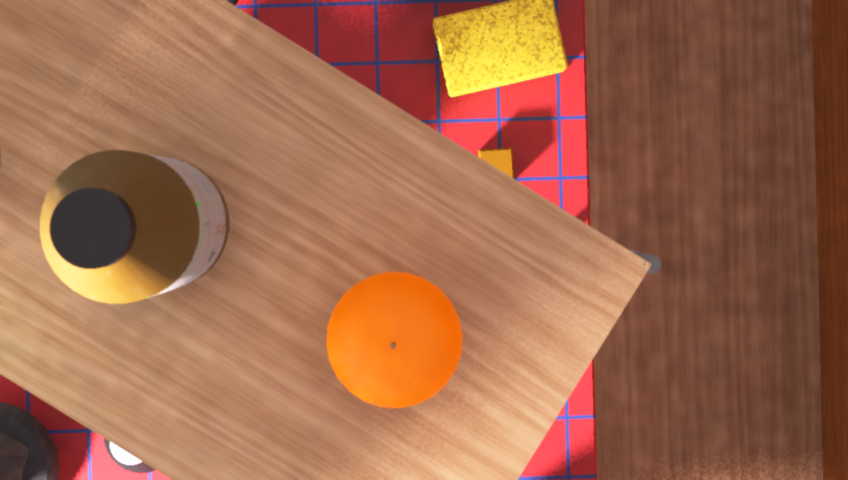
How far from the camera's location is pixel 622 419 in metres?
2.244

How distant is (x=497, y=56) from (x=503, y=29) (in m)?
0.022

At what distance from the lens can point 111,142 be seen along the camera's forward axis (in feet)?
2.768

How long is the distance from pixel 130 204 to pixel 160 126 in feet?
0.556

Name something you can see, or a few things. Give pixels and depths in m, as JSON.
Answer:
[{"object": "sponge", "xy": [499, 45], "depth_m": 1.411}]

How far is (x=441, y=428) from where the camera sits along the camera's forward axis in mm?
846

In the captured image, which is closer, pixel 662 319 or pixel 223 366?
pixel 223 366

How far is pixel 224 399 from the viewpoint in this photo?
846mm

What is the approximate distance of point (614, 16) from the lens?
223.4 cm

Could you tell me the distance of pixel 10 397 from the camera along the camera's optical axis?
1452 mm

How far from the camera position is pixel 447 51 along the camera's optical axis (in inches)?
55.54

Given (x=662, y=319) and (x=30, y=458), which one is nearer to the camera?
(x=30, y=458)

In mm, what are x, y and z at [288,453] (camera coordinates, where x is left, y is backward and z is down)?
(64, -847, 101)

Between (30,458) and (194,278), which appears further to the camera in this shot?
(30,458)

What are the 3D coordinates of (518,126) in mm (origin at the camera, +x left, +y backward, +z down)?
(-77, -1447, -92)

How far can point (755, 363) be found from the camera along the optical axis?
2.243 m

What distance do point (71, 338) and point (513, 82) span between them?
0.655 meters

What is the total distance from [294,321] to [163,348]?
6.3 cm
